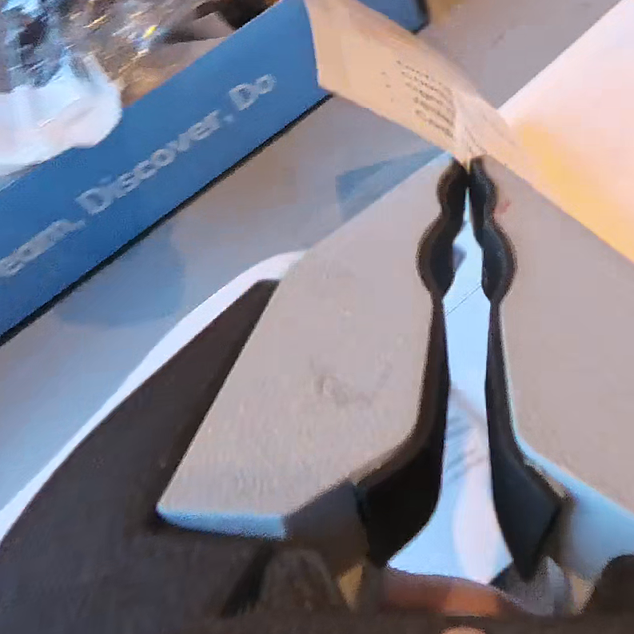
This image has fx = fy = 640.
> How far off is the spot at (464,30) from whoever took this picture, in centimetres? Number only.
28.9
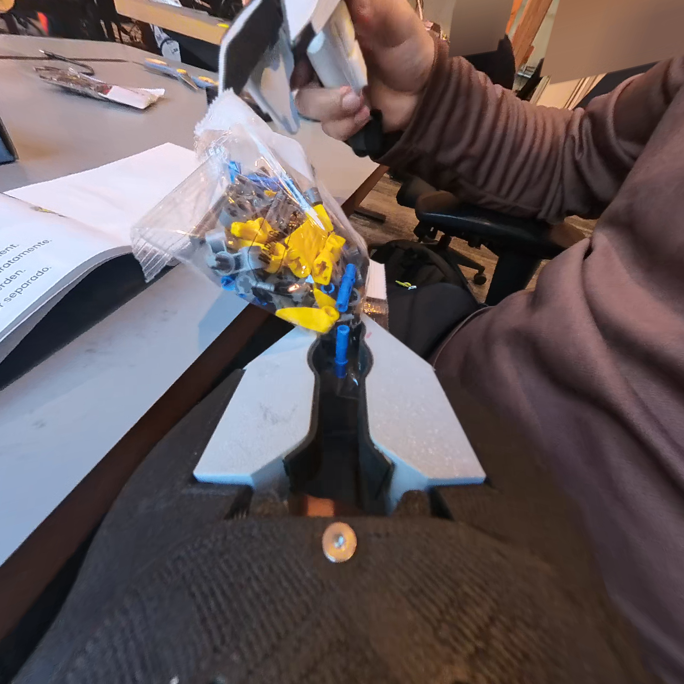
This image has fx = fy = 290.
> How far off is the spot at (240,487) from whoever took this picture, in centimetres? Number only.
6.2
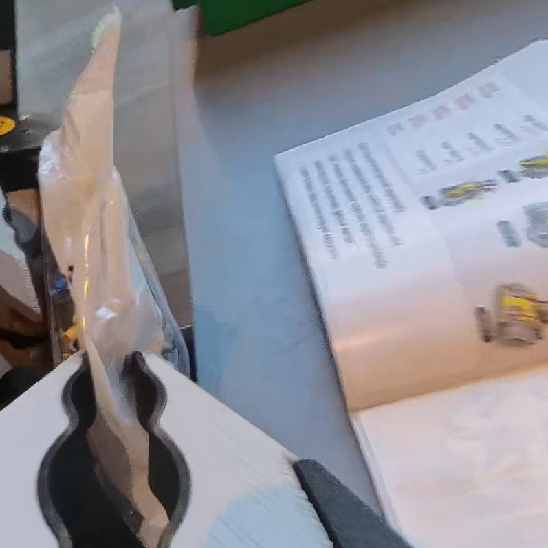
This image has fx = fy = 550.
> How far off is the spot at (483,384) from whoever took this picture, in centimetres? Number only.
22.0
